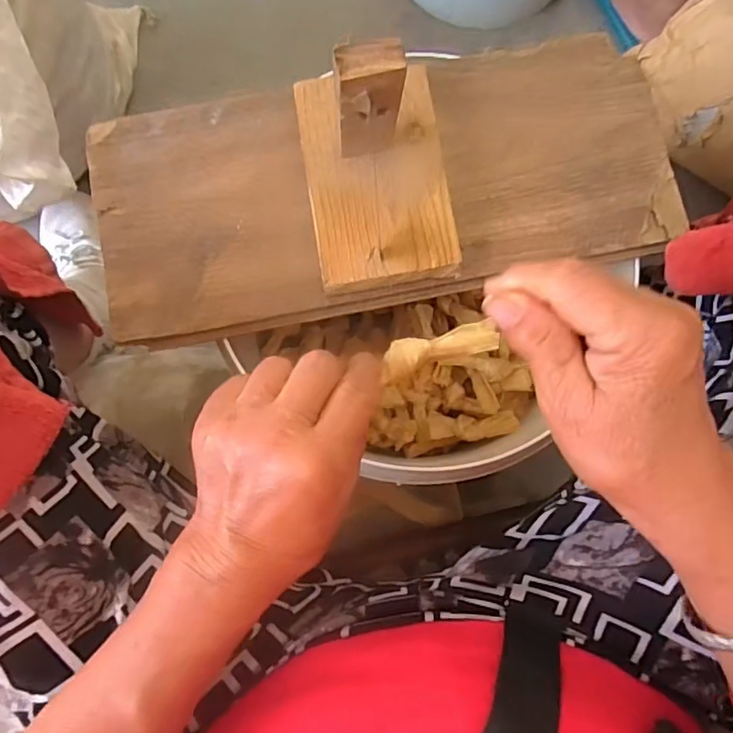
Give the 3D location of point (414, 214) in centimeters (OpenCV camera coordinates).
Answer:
(3.1, -9.7, 36.6)

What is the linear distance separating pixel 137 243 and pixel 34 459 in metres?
0.160

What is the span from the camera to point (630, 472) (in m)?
0.227

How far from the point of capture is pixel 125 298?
1.232 ft

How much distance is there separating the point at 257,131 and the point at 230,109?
2.6cm

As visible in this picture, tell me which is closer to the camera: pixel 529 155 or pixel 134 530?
pixel 134 530

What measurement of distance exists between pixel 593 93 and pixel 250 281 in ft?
0.887

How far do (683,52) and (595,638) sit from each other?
640 mm

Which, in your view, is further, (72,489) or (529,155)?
(529,155)

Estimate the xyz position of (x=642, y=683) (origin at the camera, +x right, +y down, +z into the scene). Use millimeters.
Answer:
(157, 180, 325)

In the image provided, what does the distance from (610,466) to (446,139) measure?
0.840 feet

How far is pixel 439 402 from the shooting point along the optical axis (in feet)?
1.574

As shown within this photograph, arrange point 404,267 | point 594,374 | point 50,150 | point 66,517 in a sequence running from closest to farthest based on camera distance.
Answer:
point 594,374 → point 66,517 → point 404,267 → point 50,150

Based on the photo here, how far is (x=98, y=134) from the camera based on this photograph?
0.400m

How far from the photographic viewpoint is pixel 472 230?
0.382 meters

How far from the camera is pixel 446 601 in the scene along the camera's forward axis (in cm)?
35.3

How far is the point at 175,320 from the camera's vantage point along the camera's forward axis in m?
0.377

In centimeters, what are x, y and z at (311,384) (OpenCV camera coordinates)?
(-2.6, 0.8, 26.6)

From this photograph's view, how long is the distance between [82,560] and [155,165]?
26.0 cm

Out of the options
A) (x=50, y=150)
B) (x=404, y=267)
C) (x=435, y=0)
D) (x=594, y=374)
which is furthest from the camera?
(x=435, y=0)

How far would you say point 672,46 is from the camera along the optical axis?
658mm

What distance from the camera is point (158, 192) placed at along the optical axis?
1.291ft

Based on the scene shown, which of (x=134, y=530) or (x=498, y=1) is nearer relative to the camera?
(x=134, y=530)
